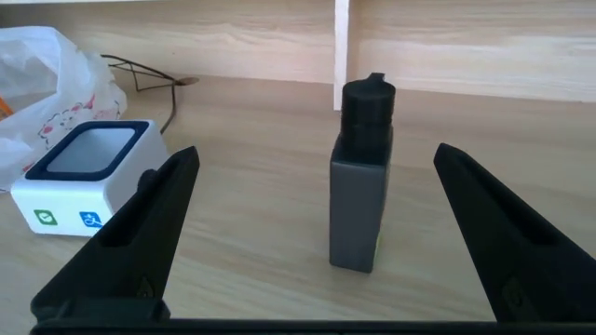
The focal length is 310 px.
quick q: the wooden counter at (261, 232) under 50 cm from the cam? True or false?

true

quick q: the spot at pixel (327, 202) under 10 cm from the cam? True or false?

false

quick q: the grey bottle at (361, 209) under 40 cm from the cam? True or false?

true

quick q: the spot at pixel (366, 170) under 10 cm from the cam? True or false?

false

quick q: the spot at pixel (235, 249) under 10 cm from the cam? True or false?

false

quick q: the spot at pixel (412, 127) under 17 cm from the cam? True or false?

false

